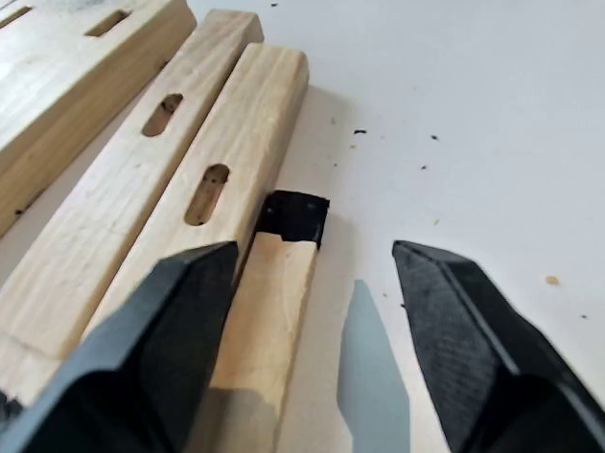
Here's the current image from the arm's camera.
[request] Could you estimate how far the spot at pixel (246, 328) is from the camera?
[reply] roughly 97 mm
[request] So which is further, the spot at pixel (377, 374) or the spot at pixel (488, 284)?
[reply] the spot at pixel (377, 374)
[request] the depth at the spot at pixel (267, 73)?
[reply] roughly 156 mm
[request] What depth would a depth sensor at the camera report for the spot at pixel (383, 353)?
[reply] roughly 101 mm
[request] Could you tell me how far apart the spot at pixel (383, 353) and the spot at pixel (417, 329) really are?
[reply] roughly 25 mm
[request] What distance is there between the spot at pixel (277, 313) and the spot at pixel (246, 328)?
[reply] roughly 11 mm
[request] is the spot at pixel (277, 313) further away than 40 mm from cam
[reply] yes
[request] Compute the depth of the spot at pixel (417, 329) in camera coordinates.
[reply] roughly 82 mm
